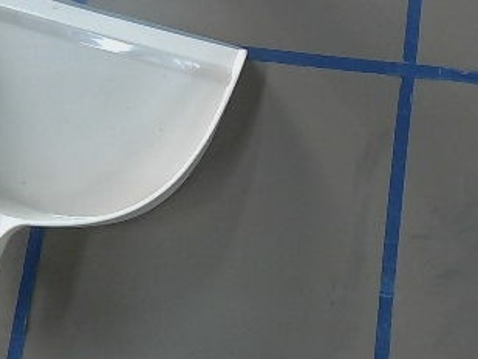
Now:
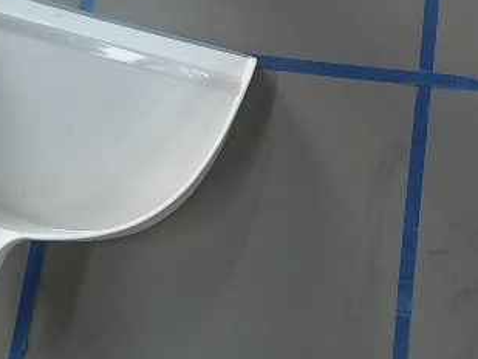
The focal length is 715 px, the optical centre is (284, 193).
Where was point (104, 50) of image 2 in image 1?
[98, 41]
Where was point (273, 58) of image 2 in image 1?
[262, 49]
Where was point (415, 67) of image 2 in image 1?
[399, 58]
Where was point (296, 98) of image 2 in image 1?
[284, 88]
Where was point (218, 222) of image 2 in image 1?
[210, 208]
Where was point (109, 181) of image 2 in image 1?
[104, 169]
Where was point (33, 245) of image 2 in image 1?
[33, 231]
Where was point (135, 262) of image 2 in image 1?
[130, 246]
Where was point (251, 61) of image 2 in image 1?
[241, 52]
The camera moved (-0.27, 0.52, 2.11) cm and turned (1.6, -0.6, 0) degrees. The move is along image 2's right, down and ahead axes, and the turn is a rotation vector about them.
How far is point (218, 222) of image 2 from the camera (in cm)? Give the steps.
Match in image 1: (210, 208)
Lens distortion: small
With the camera's turn undone = (210, 208) rotated by (-1.6, 0.6, 0) degrees = (217, 228)
Parallax in y = 228 − 222 = 6 px, too small to triangulate
Depth ≈ 47.3 cm
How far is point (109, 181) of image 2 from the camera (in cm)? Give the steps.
Match in image 1: (104, 169)
Lens distortion: small
With the camera's turn undone = (104, 169) rotated by (-1.6, 0.6, 0) degrees = (112, 189)
Parallax in y = 189 − 181 = 8 px, too small to triangulate
Depth ≈ 47.8 cm
